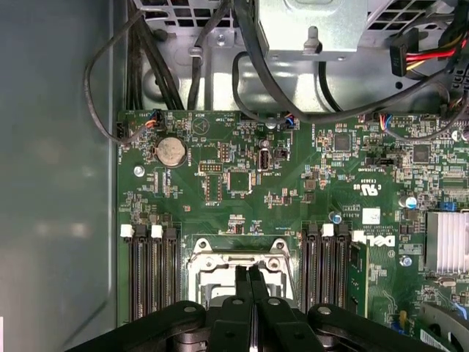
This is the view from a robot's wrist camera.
what depth is the round coin battery at [170, 150] at
(Unit: cm)
20.7 centimetres.
How far is it from the green motherboard at [242, 184] over to the round coin battery at [170, 150]? (Unit: cm)
5.7 centimetres.
Is the round coin battery at [170, 150]'s width under 1 centimetre? Answer yes or no.
No.
Range to the green motherboard at [242, 184]? (Unit: cm)
21.4 centimetres.
Camera-to-finned silver heatsink at [446, 243] range? (Unit: cm)
20.4 centimetres.
